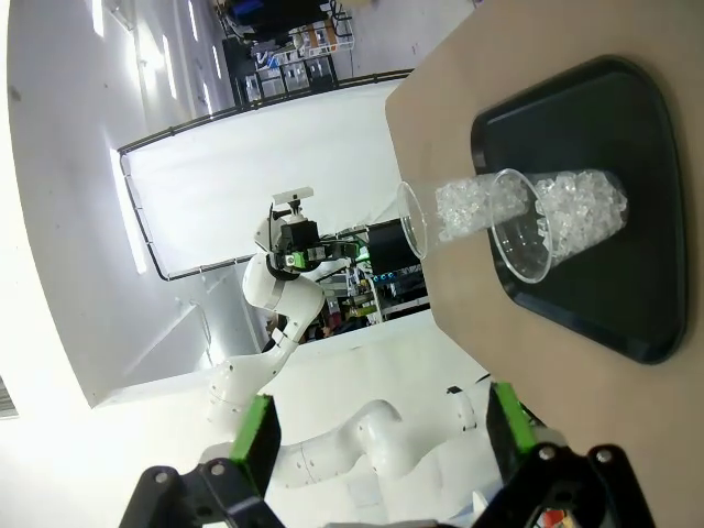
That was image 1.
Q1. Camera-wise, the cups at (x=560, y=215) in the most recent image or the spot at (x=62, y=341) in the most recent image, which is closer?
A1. the cups at (x=560, y=215) in the most recent image

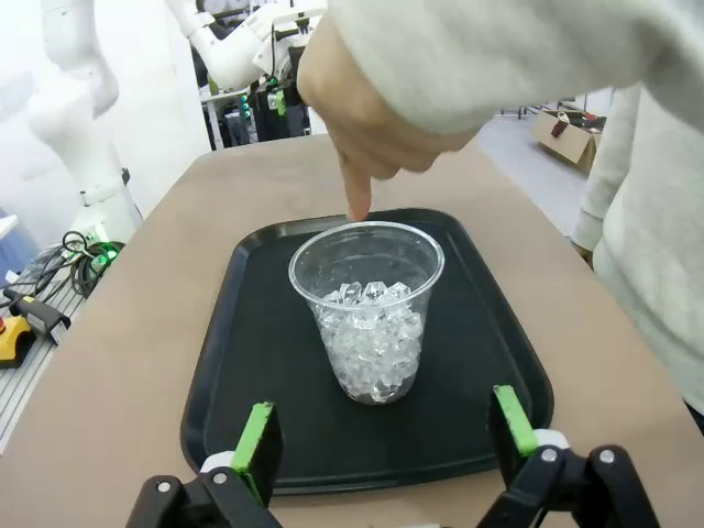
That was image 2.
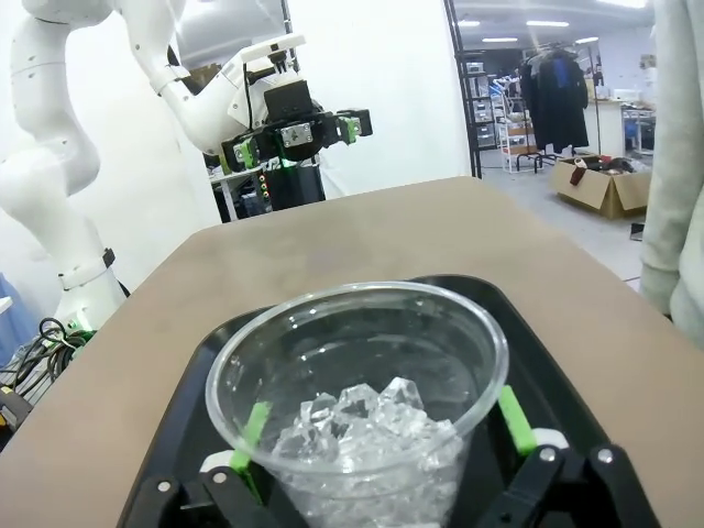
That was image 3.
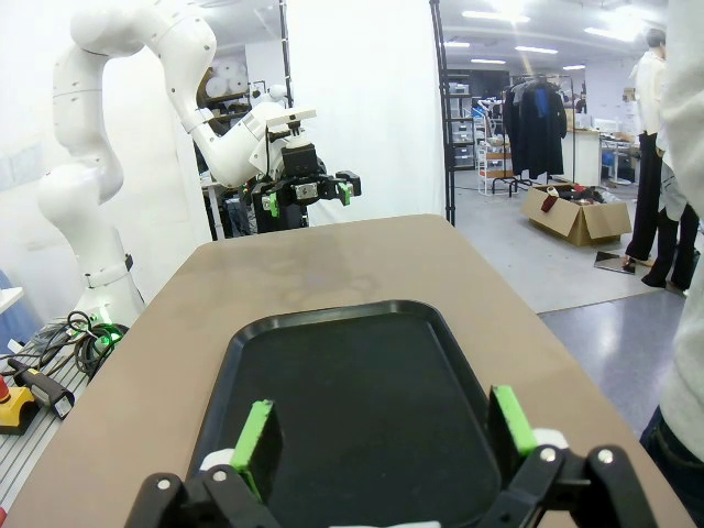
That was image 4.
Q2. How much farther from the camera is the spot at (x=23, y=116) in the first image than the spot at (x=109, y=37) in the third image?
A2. 47 cm

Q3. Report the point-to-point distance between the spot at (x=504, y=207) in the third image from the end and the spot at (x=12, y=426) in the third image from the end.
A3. approximately 73 cm

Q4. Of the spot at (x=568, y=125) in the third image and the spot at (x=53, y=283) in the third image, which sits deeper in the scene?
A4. the spot at (x=568, y=125) in the third image

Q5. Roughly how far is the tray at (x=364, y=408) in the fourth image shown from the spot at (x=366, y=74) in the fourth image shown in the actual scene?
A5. approximately 233 cm

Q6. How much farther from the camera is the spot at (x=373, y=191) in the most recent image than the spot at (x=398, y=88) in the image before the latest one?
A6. 42 cm

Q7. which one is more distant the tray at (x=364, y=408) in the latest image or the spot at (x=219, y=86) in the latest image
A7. the spot at (x=219, y=86) in the latest image

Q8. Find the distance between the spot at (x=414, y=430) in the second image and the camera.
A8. approximately 24 cm

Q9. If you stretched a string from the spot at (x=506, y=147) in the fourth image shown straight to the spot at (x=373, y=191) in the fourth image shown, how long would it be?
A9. approximately 302 cm

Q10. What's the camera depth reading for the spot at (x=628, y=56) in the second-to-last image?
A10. approximately 394 cm

